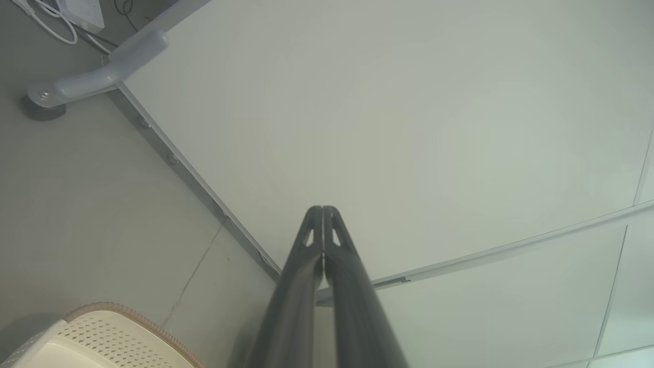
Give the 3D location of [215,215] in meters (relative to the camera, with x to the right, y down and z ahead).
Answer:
(-0.345, 0.121, 0.787)

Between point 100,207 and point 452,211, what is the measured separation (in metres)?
0.854

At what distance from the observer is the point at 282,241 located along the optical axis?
0.828 metres

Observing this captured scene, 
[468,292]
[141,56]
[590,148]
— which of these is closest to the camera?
[141,56]

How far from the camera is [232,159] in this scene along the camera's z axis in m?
0.657

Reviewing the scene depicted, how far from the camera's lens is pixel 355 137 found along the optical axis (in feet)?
1.973

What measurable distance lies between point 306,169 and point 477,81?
1.429 feet

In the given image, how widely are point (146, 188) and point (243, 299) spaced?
0.426m

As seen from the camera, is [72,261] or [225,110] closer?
[72,261]

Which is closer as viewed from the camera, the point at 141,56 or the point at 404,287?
the point at 141,56

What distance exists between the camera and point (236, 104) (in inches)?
22.55

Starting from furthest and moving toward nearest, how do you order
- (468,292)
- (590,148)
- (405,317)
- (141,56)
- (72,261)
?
1. (405,317)
2. (468,292)
3. (590,148)
4. (141,56)
5. (72,261)

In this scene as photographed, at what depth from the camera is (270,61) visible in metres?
0.515

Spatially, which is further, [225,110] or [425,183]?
[425,183]

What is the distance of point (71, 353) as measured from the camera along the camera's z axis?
35.4 cm

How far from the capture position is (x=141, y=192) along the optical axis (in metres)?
0.588

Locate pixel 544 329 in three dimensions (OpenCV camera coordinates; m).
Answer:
(0.958, 0.670, 1.040)

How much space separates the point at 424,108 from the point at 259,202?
1.662 feet

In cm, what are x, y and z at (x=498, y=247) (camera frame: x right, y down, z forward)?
(55.9, 22.9, 79.5)

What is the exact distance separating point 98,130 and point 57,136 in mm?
86

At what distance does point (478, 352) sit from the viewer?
1165mm

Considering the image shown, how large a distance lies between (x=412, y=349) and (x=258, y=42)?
4.585 ft

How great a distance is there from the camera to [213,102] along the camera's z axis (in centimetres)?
57.1
